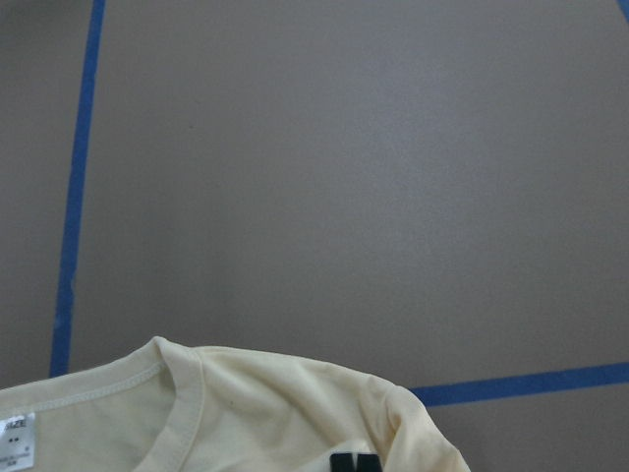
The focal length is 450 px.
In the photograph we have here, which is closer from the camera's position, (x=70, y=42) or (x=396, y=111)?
(x=396, y=111)

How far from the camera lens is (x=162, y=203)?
28.6 cm

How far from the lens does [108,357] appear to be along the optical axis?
0.815 ft

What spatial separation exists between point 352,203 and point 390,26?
0.496ft

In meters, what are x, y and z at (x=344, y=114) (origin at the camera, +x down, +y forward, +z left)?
(-0.081, 0.308, -0.019)

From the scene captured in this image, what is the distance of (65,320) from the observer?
258 millimetres

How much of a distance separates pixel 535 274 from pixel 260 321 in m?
0.158

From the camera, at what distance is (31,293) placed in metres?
0.265

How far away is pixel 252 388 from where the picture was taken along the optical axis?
0.766 feet

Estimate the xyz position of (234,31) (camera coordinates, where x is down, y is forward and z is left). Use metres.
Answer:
(-0.152, 0.342, 0.061)

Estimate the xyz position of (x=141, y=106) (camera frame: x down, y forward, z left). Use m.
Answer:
(-0.089, 0.317, 0.122)

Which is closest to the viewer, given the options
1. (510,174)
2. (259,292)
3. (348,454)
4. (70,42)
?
(348,454)

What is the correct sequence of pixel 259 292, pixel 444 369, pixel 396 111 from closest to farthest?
pixel 444 369
pixel 259 292
pixel 396 111

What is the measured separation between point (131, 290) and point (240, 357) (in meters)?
0.078

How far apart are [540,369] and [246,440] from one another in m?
0.156

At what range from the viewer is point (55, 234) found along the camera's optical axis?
280 millimetres

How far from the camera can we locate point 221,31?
0.342 metres

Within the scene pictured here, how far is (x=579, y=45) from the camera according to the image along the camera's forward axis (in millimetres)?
325

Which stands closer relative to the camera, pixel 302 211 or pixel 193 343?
pixel 193 343

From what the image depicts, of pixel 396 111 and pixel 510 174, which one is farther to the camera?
pixel 396 111

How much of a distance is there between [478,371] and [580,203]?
123 millimetres

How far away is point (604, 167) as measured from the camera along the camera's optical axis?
285 millimetres

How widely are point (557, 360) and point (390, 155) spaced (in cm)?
15.2
